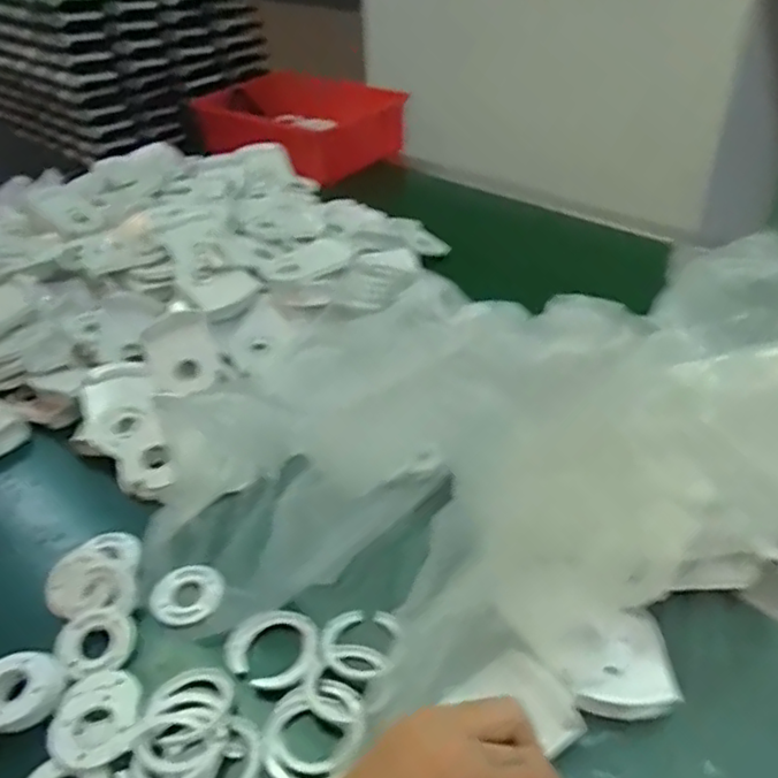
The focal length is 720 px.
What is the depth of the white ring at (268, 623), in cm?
43.7
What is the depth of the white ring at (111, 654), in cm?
44.2
